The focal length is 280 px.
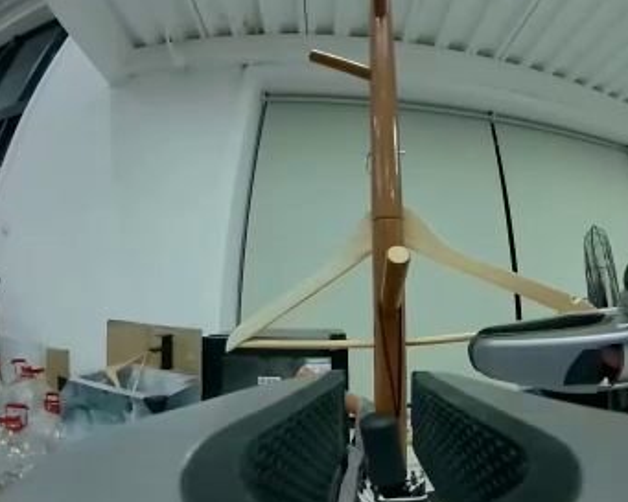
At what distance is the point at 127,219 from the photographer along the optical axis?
5.010 feet

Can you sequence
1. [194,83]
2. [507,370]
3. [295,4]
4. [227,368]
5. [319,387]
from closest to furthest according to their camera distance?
[319,387]
[507,370]
[227,368]
[295,4]
[194,83]

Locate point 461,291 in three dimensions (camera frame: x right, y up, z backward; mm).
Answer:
(850, -247, -1464)

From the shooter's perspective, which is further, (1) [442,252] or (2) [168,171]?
(2) [168,171]

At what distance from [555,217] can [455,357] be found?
4.076 feet

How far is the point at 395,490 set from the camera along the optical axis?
0.183 metres

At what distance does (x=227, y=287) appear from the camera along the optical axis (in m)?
1.445

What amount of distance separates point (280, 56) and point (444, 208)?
1435 mm

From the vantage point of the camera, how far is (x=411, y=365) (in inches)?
55.95

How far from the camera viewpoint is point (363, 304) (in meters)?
1.512

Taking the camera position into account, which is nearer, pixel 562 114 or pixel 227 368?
pixel 227 368

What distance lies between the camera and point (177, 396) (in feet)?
3.083

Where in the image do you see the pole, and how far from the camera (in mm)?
(380, 203), 265 mm

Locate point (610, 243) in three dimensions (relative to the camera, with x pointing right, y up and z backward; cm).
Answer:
(226.0, 4.1, -139.6)

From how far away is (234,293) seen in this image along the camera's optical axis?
5.012 ft

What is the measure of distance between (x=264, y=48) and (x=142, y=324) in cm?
176.2

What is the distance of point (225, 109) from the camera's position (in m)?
1.638

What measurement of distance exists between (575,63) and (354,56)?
1711 mm
